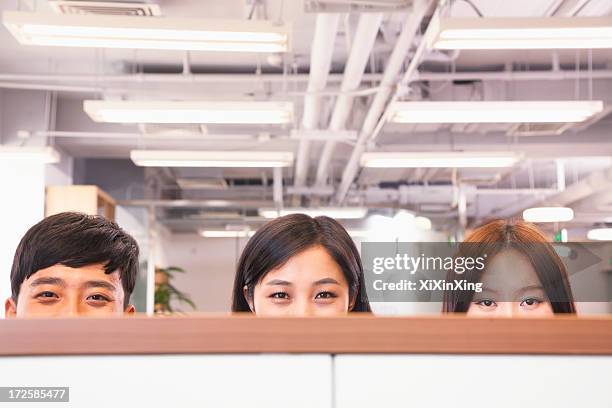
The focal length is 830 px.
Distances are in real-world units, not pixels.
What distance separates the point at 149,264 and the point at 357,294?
7.53 meters

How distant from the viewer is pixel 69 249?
157 centimetres

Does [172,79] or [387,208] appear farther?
[387,208]

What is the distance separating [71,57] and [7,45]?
49 centimetres

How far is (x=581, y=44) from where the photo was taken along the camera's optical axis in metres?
3.53

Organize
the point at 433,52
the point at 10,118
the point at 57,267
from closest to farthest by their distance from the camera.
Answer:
the point at 57,267 → the point at 433,52 → the point at 10,118

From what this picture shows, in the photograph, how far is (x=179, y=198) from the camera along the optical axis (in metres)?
9.62

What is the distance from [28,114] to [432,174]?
4289 millimetres

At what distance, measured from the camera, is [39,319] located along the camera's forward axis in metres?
0.88

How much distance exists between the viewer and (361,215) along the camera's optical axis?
8648 mm

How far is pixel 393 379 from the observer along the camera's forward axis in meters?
0.89

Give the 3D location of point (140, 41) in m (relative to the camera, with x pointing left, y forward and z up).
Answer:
(0.70, 3.50, 0.69)

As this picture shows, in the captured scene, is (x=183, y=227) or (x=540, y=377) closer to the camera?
(x=540, y=377)

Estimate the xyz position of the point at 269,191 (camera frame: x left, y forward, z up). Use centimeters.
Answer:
(46, 1034, 16)

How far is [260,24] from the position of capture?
10.9ft

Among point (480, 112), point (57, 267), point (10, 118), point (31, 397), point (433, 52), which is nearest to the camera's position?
point (31, 397)

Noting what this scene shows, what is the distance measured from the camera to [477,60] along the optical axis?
6.56 metres

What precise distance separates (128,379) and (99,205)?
6.95m

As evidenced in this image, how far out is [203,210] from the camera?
32.3ft

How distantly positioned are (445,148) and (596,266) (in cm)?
659

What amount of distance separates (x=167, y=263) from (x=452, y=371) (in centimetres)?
996

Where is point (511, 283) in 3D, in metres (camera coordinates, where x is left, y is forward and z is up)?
(-0.27, 1.07, -0.10)

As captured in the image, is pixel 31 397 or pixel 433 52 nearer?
pixel 31 397
